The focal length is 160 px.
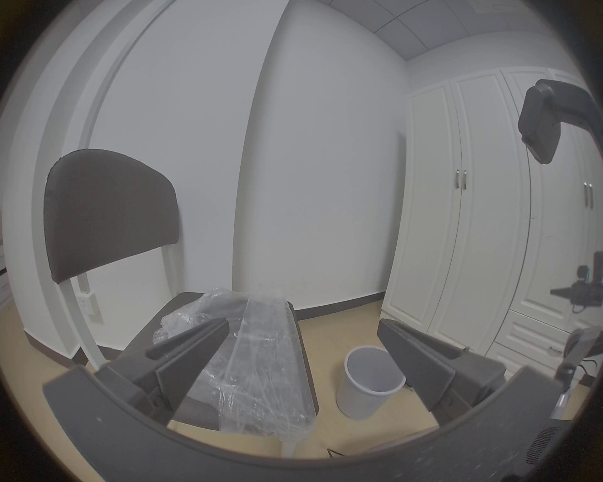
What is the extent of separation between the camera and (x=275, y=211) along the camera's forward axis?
0.863 metres

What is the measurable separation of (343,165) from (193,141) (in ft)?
2.827

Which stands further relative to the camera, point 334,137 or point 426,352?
point 334,137

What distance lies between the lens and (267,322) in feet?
1.069

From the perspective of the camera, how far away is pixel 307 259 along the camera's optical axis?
39.28 inches

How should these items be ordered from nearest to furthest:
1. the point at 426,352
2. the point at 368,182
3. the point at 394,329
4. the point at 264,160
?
the point at 426,352 < the point at 394,329 < the point at 264,160 < the point at 368,182

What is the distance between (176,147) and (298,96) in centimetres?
78.0

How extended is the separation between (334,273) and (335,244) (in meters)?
0.203

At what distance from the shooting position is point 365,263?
123.1 centimetres

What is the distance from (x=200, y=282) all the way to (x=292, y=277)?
56.1cm

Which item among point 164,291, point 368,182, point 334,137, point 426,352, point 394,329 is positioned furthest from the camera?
point 368,182

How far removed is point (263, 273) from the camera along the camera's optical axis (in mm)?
895

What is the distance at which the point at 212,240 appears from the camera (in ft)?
1.657

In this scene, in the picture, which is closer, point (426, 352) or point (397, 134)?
point (426, 352)

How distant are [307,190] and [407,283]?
89.8 cm

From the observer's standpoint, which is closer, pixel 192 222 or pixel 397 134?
pixel 192 222

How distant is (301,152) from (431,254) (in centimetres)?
98.7

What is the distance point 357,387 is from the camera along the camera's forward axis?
37.2 cm

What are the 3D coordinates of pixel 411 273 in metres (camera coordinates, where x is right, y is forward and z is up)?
(0.731, 0.943, -0.210)

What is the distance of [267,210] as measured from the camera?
0.842 meters

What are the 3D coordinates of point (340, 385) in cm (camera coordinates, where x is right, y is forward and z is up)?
(15.0, 48.2, -54.8)

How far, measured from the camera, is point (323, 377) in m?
0.622

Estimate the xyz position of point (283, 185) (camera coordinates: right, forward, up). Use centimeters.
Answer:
(-9.4, 85.2, 30.5)
